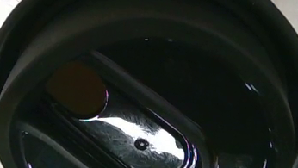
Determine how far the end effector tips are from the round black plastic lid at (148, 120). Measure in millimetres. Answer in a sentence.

The round black plastic lid at (148, 120) is located 21 mm from the end effector's fingertips.

